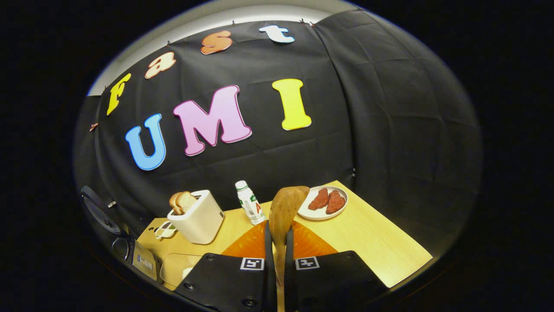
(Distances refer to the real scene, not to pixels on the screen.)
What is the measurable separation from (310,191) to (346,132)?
49.8 cm

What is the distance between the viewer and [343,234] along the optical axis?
1.034 feet

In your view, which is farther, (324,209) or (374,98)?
(374,98)

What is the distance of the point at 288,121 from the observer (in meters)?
0.688

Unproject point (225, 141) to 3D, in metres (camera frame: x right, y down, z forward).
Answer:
(-0.257, -0.097, 0.643)

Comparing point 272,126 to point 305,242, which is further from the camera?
point 272,126

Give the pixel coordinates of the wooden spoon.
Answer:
(283, 212)

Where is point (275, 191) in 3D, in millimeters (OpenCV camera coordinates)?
(-9, 203, 749)

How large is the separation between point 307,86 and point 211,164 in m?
0.712

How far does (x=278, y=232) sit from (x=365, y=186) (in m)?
0.925

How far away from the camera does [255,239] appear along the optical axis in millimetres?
94

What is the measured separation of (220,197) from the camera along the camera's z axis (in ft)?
2.264

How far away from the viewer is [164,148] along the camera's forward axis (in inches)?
22.15

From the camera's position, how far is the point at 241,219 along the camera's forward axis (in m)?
0.526

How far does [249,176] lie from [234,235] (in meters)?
0.352

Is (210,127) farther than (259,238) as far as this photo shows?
Yes

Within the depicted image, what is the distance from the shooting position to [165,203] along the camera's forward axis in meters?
0.608

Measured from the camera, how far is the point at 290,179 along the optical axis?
2.473 feet
